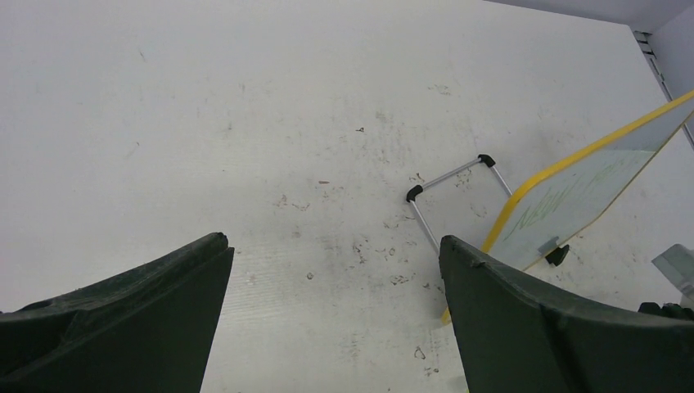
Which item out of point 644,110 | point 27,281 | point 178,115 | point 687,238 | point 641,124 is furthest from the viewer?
point 644,110

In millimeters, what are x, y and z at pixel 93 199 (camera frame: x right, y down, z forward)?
(-244, -2, 341)

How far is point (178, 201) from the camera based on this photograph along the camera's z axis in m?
0.362

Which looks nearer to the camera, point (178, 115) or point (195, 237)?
point (195, 237)

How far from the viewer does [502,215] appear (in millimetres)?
241

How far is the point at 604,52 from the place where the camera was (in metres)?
0.683

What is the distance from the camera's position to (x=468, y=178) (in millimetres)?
478

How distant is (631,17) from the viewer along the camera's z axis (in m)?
0.737

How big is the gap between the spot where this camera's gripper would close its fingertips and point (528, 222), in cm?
20.3

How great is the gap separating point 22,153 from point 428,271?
0.434 meters

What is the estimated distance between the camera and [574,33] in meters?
0.679

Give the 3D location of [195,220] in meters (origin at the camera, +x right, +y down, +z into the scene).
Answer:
(-0.153, 0.020, 0.360)

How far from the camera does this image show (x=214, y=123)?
1.327 ft

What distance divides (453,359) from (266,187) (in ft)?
0.913

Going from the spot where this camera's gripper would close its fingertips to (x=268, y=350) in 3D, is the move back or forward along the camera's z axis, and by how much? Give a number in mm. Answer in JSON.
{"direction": "forward", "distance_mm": 187}

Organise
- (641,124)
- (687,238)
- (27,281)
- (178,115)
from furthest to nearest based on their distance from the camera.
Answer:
(687,238) > (178,115) > (27,281) > (641,124)

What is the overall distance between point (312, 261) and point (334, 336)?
0.258ft

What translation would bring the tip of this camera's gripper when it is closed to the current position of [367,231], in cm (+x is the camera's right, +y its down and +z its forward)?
(3.0, 1.8, 26.0)

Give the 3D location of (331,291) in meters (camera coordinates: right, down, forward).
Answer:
(-0.015, 0.095, 0.373)

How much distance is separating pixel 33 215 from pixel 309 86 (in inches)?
12.66

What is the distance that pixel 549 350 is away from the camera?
2.70 inches

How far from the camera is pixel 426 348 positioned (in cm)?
37.9

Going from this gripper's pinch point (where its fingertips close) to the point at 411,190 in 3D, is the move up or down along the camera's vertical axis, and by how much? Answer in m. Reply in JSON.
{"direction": "up", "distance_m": 0.030}

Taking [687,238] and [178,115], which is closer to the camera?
[178,115]

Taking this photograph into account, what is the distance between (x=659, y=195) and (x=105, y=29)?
2.742ft

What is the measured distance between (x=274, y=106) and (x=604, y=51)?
2.198 feet

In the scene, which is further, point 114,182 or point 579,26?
point 579,26
